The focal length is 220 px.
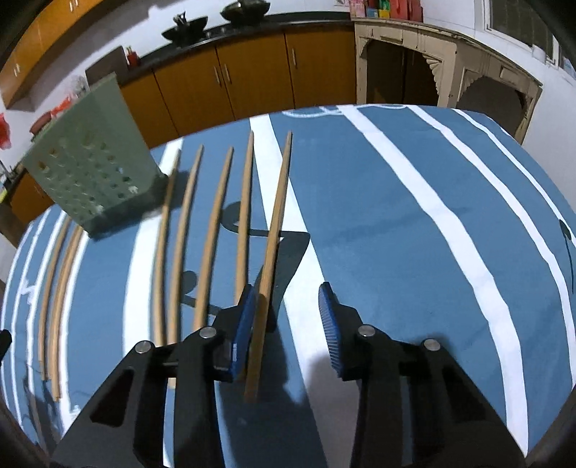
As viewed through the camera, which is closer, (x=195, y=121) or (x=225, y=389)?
(x=225, y=389)

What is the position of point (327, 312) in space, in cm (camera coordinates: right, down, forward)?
(1.8, 3.7, 9.8)

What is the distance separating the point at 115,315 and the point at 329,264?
0.598ft

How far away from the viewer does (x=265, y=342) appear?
0.399 ft

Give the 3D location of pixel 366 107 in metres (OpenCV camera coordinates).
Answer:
(0.122, -0.195, 0.290)

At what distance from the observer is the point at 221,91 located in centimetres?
106.1

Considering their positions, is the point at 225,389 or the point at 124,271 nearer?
the point at 225,389

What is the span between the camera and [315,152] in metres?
0.23

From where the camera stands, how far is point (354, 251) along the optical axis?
15.1 cm

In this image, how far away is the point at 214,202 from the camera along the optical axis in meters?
0.20

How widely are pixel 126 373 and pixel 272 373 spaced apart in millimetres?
83

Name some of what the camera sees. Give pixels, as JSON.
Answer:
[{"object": "green perforated holder", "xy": [90, 172]}]

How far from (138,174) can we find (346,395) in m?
0.24

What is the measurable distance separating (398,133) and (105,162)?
0.33 meters

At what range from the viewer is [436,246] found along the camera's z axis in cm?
14.4

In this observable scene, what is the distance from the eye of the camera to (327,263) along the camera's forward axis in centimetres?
14.9

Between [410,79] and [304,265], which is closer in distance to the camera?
[304,265]

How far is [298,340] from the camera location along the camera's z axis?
0.12 meters
